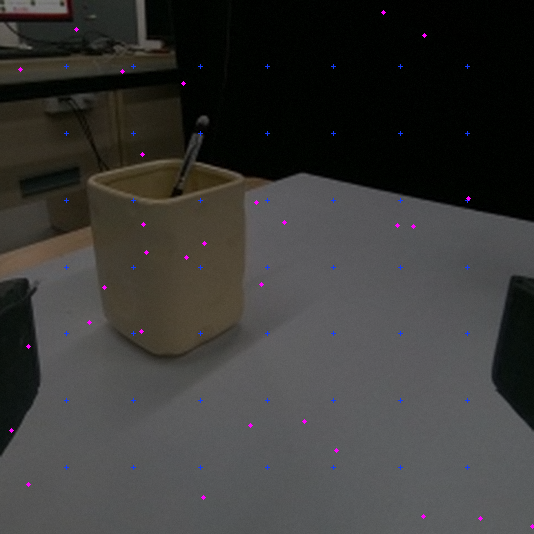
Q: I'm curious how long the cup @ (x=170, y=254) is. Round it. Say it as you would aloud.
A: Fourteen centimetres
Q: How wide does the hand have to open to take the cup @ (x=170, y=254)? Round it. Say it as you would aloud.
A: Ten centimetres
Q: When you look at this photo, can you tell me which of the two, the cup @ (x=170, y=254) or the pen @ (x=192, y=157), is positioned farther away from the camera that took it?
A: The pen
